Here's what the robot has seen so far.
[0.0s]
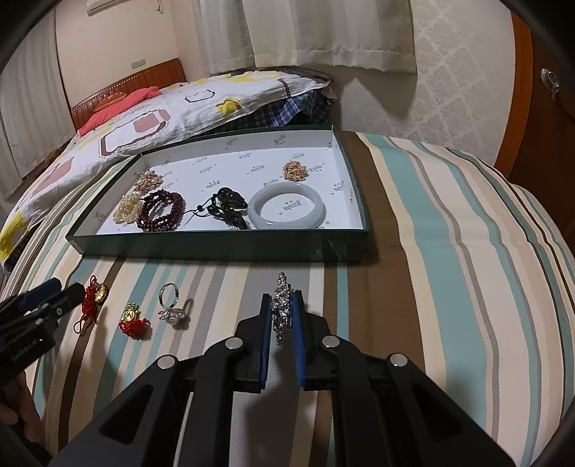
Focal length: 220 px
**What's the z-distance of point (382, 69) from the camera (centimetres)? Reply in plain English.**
The distance from the camera to point (382, 69) is 47 cm.

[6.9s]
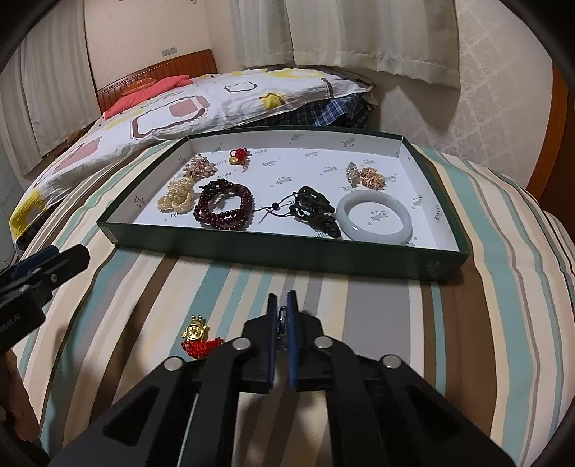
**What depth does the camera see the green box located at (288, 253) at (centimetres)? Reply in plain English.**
The green box located at (288, 253) is at a depth of 14 cm.

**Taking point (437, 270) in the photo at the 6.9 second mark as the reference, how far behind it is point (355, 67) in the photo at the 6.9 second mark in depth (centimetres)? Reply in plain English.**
The difference in camera distance, point (355, 67) in the photo at the 6.9 second mark minus point (437, 270) in the photo at the 6.9 second mark, is 48 cm.

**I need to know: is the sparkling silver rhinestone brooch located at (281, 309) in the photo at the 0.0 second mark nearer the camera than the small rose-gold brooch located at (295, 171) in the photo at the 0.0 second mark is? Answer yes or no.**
Yes

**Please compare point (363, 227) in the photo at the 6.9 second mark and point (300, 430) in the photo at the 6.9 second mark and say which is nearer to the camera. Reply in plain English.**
Between point (363, 227) in the photo at the 6.9 second mark and point (300, 430) in the photo at the 6.9 second mark, the one closer to the camera is point (300, 430) in the photo at the 6.9 second mark.

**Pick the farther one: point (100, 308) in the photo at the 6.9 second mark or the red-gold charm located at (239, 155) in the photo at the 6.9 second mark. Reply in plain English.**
Between point (100, 308) in the photo at the 6.9 second mark and the red-gold charm located at (239, 155) in the photo at the 6.9 second mark, the greater distance from the camera belongs to the red-gold charm located at (239, 155) in the photo at the 6.9 second mark.

